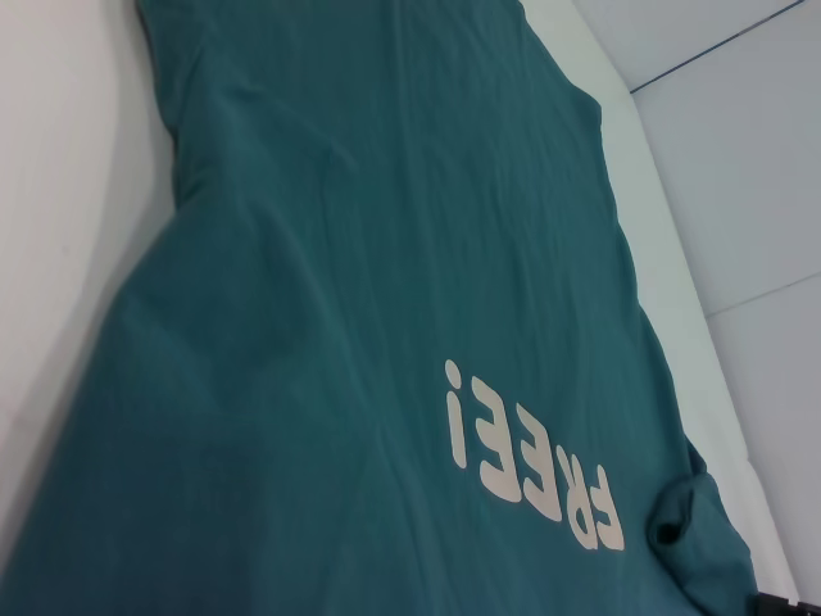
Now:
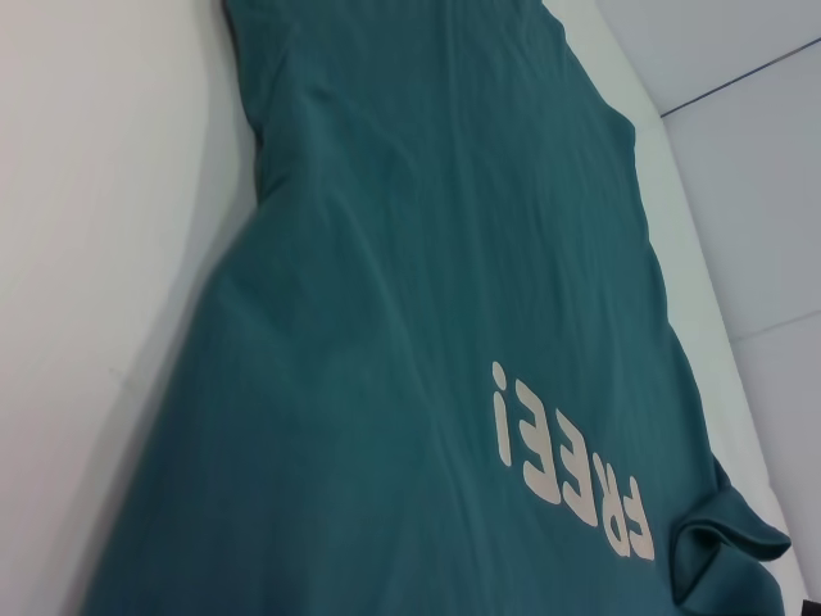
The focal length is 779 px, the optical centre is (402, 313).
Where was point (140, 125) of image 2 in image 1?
[35, 137]
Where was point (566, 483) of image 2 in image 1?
[527, 479]
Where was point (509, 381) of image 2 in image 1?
[465, 379]
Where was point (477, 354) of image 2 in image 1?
[428, 354]
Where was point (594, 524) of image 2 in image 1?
[558, 518]
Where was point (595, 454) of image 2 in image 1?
[559, 447]
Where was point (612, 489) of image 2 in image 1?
[578, 481]
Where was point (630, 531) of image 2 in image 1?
[597, 523]
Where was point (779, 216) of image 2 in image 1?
[751, 189]
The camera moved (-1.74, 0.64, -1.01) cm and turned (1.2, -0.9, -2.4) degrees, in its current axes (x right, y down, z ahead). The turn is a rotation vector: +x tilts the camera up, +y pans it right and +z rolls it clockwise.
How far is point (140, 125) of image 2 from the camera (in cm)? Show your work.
Match in image 1: (35, 137)
Lens distortion: small
Corrected for the turn = (35, 137) rotated by (-1.2, 0.9, 2.4) degrees = (59, 141)
Shift in x = 59 - 140 = -81 px
Pixels from centre = 59 - 402 = -343 px
Depth = (focal length × move right - pixels from centre × move ahead) / shift = (779 × (-1.74) - (-343) × (-1.01)) / (-81) = (-1355.46 - 346.43) / (-81) = -1701.89 / (-81) = 21.0 cm
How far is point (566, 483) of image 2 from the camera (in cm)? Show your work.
Match in image 1: (527, 479)
Lens distortion: small
Corrected for the turn = (527, 479) rotated by (-1.2, 0.9, 2.4) degrees = (533, 502)
Shift in x = 533 - 566 = -33 px
Pixels from centre = 533 - 402 = 131 px
Depth = (focal length × move right - pixels from centre × move ahead) / shift = (779 × (-1.74) - 131 × (-1.01)) / (-33) = (-1355.46 - (-132.31)) / (-33) = -1223.15 / (-33) = 37.1 cm
